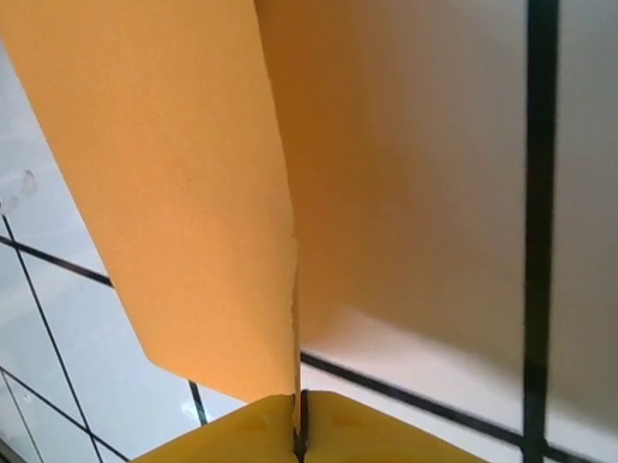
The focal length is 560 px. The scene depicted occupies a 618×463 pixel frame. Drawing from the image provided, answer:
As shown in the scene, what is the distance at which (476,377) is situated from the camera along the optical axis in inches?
3.93

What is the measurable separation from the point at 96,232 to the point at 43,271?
7.5 cm

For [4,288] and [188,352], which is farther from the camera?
[4,288]

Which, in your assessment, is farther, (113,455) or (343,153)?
(113,455)

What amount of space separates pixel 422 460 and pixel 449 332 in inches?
1.32

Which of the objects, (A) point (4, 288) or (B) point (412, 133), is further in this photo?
(A) point (4, 288)

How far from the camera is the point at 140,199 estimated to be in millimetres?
129

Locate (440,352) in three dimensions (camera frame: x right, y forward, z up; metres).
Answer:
(0.024, 0.102, -0.022)

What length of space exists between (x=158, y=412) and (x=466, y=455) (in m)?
0.152

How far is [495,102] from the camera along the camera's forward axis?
0.077 m

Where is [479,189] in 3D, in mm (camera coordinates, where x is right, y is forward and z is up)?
(25, 84, 6)

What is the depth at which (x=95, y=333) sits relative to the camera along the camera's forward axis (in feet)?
0.671

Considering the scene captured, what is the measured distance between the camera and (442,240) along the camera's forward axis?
0.092 meters

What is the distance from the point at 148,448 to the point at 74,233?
0.313ft

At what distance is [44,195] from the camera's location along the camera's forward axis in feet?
0.595

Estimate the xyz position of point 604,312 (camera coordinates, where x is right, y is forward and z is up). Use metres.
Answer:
(0.042, 0.080, -0.011)

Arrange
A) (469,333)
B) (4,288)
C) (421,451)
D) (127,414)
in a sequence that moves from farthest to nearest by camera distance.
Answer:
1. (4,288)
2. (127,414)
3. (469,333)
4. (421,451)

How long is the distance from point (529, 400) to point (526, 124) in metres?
0.047

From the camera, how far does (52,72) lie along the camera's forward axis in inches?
5.02

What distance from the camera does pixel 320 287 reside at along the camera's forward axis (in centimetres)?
11.5

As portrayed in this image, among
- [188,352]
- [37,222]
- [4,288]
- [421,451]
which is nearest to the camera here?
[421,451]

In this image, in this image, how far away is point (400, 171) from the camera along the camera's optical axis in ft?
0.299
